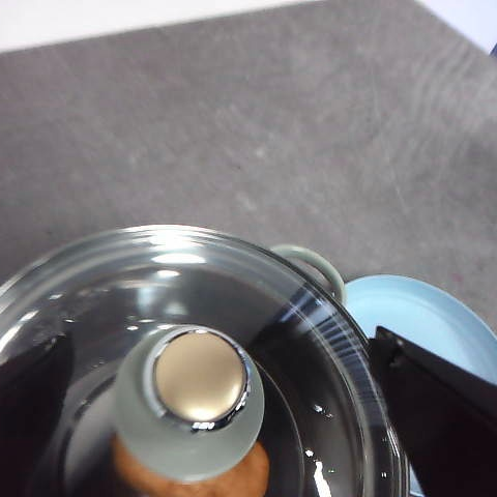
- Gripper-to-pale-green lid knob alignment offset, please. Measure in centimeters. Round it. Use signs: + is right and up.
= (-1, -5)
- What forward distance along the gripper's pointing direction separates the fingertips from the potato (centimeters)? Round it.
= 9
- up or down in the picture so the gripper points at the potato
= down
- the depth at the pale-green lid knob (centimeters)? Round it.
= 19
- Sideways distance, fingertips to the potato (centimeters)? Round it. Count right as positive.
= 1
